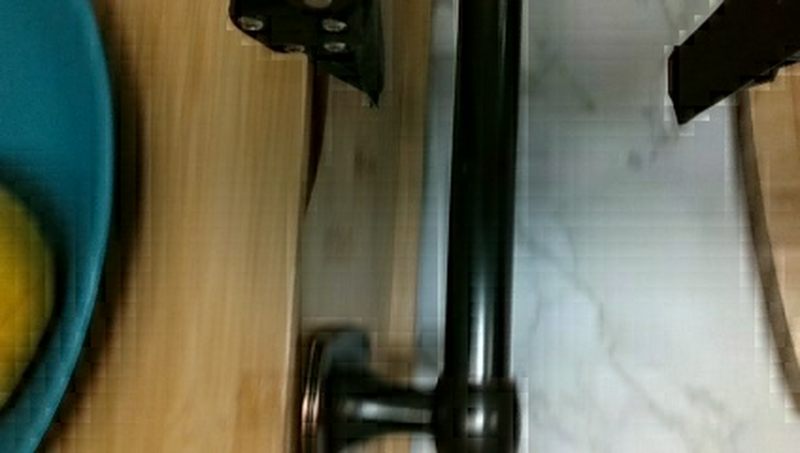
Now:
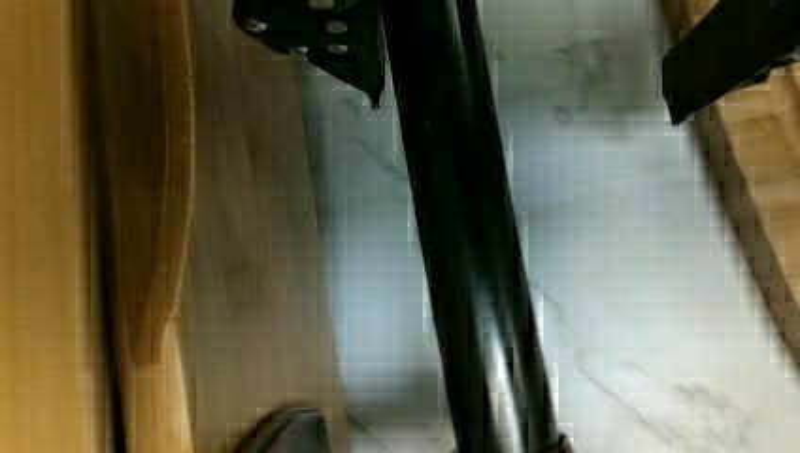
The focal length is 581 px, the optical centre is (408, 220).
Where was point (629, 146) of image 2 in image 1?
[682, 189]
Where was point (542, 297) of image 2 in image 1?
[589, 298]
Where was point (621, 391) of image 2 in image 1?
[639, 380]
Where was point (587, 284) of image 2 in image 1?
[627, 292]
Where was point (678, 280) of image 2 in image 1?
[702, 302]
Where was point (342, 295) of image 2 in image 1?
[435, 267]
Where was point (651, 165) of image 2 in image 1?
[697, 207]
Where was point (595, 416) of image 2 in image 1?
[614, 394]
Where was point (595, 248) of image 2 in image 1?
[638, 265]
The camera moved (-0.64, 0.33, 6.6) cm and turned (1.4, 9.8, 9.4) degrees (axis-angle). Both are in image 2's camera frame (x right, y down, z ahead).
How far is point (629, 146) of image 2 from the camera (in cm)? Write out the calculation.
Match in image 1: (682, 189)
Lens distortion: small
With the camera's turn undone = (682, 189) rotated by (-1.4, -9.8, -9.4) degrees = (562, 171)
Shift in x = 562 - 629 = -67 px
Pixels from centre = 562 - 408 = 154 px
Depth = (focal length × move right - pixels from centre × move ahead) / shift = (581 × (-0.64) - 154 × 6.6) / (-67) = (-371.84 - 1016.4) / (-67) = -1388.24 / (-67) = 20.7 cm
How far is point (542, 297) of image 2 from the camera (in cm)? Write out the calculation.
Match in image 1: (589, 298)
Lens distortion: small
With the camera's turn undone = (589, 298) rotated by (-1.4, -9.8, -9.4) degrees = (496, 288)
Shift in x = 496 - 542 = -46 px
Pixels from centre = 496 - 408 = 88 px
Depth = (focal length × move right - pixels from centre × move ahead) / shift = (581 × (-0.64) - 88 × 6.6) / (-46) = (-371.84 - 580.8) / (-46) = -952.64 / (-46) = 20.7 cm
